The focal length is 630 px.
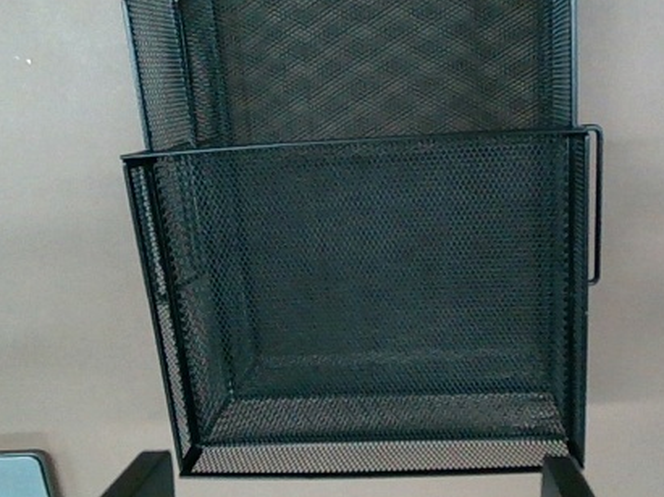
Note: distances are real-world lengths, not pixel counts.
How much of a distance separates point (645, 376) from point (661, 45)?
260mm

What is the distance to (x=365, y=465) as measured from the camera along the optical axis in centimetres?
38.3

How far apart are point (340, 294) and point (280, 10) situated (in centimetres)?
21.9

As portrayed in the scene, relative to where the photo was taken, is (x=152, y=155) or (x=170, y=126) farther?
(x=170, y=126)

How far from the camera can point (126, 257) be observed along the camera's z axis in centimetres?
53.6

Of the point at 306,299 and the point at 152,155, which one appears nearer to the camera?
the point at 152,155

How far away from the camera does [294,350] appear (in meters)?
0.52

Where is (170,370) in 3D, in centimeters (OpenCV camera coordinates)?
(-9.5, 7.3, 38.6)

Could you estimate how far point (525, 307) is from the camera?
1.568 feet

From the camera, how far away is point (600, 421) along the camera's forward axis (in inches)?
19.76

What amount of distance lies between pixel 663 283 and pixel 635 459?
0.16 m

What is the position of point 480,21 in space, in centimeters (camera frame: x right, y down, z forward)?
(10.7, -16.4, 43.9)

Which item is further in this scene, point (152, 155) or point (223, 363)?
point (223, 363)

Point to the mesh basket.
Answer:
(369, 176)

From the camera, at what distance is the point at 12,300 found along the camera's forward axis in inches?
22.23

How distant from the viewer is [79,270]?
54.6 cm

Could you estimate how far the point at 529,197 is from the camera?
1.496 ft

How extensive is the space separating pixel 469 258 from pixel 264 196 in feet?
0.54
